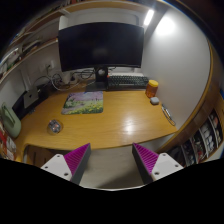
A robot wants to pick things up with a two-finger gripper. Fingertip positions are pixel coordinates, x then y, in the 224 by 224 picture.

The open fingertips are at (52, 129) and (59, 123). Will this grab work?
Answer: No

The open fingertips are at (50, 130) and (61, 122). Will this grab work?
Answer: Yes

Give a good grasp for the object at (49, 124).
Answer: [[50, 131], [61, 121]]

